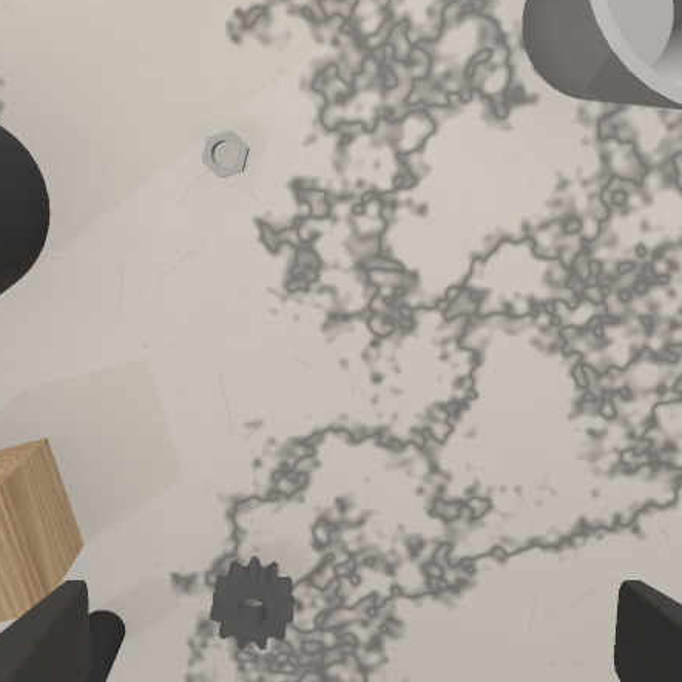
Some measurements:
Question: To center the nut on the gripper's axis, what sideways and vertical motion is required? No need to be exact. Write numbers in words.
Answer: thirty-five millimetres to the left and eighty-one millimetres up

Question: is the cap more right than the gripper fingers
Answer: no

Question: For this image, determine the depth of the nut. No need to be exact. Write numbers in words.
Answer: two hundred thirty-one millimetres

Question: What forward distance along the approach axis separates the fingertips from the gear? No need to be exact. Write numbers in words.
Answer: one hundred twenty-seven millimetres

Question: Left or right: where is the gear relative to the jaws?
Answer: left

